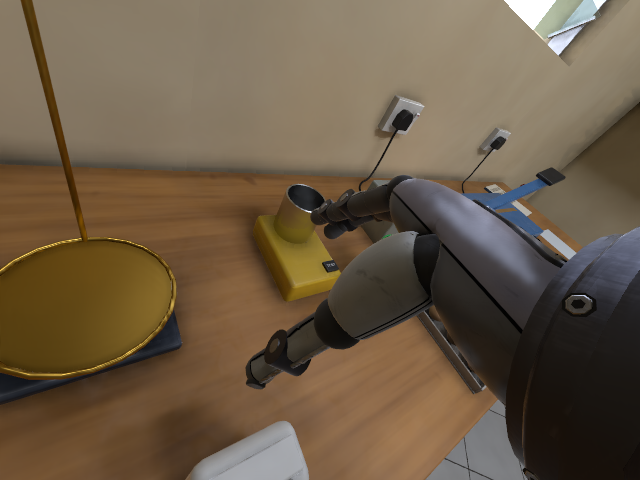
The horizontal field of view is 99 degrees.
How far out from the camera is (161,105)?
0.458 m

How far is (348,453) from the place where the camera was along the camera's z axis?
0.330 m

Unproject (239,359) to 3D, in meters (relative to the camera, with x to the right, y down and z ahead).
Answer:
(-0.104, 0.154, 0.354)

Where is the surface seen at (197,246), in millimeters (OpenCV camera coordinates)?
(-199, 11, 444)

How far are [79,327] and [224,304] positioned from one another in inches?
6.31

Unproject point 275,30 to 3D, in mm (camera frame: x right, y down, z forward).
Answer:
(-74, -347, 454)

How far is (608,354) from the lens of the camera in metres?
0.034

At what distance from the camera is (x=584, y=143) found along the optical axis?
1705 millimetres

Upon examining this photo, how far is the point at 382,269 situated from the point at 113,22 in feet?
1.634

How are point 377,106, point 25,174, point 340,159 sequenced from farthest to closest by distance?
point 340,159 → point 377,106 → point 25,174

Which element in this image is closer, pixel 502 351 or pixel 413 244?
pixel 502 351

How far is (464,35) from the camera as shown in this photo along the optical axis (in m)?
0.643

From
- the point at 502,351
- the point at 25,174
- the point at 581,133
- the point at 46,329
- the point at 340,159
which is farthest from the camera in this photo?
the point at 581,133

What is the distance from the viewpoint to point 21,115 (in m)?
0.386

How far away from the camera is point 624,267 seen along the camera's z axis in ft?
0.133

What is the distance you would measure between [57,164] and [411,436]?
68.6 centimetres

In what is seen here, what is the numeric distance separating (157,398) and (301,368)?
0.277 meters

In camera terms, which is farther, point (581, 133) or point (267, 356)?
point (581, 133)

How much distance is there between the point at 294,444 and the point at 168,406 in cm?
16.6

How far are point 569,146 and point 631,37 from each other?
0.712 metres

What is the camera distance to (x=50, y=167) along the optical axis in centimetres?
43.6

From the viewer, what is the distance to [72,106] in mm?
404
